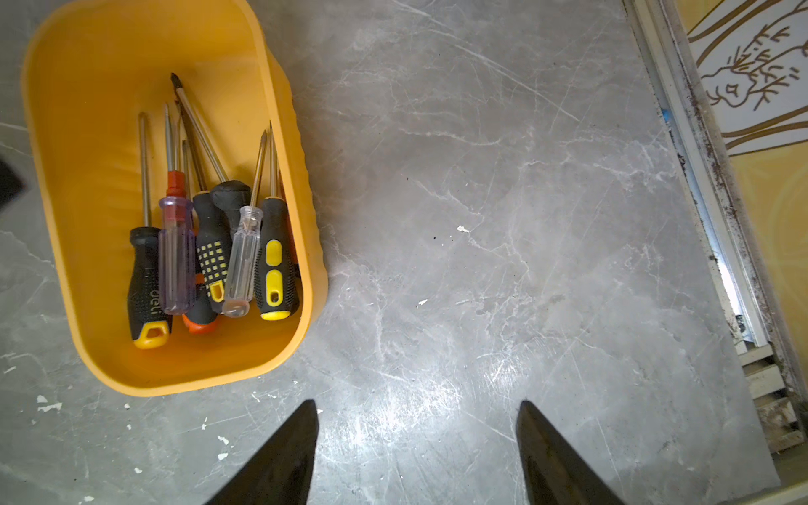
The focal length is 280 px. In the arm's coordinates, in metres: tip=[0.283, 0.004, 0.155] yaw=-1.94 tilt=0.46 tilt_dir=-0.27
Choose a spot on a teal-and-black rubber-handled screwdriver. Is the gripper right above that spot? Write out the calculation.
Teal-and-black rubber-handled screwdriver: at (231, 192)
Going straight down, the gripper lands at: (417, 314)
Error right in the image ≈ -0.147 m
Error up in the image ≈ 0.094 m
Image right, in the arm's axes = (cos(yaw), sin(yaw)) = (cos(-1.94), sin(-1.94)) = (-0.361, -0.933)
Image up, in the arm's axes = (-sin(yaw), cos(yaw)) = (0.933, -0.361)
Move = error right × image right + error up × image up = -0.147 × (-0.361, -0.933) + 0.094 × (0.933, -0.361) = (0.141, 0.103) m
Target = tip + move = (0.283, 0.004) + (0.141, 0.103) = (0.424, 0.107) m
Length of the move = √(0.141² + 0.103²) = 0.175 m
Lined up (within 0.02 m)? 0.175 ≥ 0.02, so no
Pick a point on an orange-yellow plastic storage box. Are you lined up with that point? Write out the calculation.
Orange-yellow plastic storage box: at (107, 49)
Going straight down, the gripper lands at: (417, 314)
Error right in the image ≈ -0.228 m
Error up in the image ≈ 0.187 m
Image right, in the arm's axes = (cos(yaw), sin(yaw)) = (cos(-1.94), sin(-1.94)) = (-0.361, -0.933)
Image up, in the arm's axes = (-sin(yaw), cos(yaw)) = (0.933, -0.361)
Move = error right × image right + error up × image up = -0.228 × (-0.361, -0.933) + 0.187 × (0.933, -0.361) = (0.257, 0.145) m
Target = tip + move = (0.283, 0.004) + (0.257, 0.145) = (0.540, 0.149) m
Length of the move = √(0.257² + 0.145²) = 0.295 m
Lined up (within 0.02 m)? 0.295 ≥ 0.02, so no
